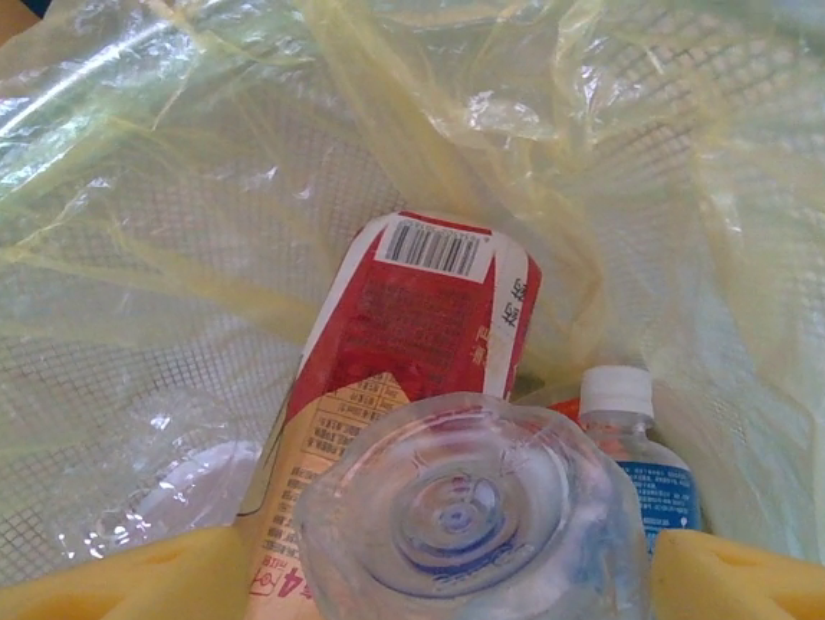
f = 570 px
[request] I'm trying to aim at the barcode bottle at pixel (416, 331) — tell me the sideways and up/down shift. Reply in plain English.
[reply] You'd go 0.009 metres left and 0.005 metres up.
[request] How far is the white-cap bottle at pixel (631, 433) laterally from where the fingertips are? Reply in plain English.
[reply] That's 0.078 metres right.
[request] What is the depth gap between the gripper fingertips and the yellow-green bag at pixel (199, 216), along the approach direction only? Reply in plain English.
[reply] 0.092 metres forward.
[request] Before grasping the yellow-green bag at pixel (199, 216), does the gripper need to go left?
[reply] Yep
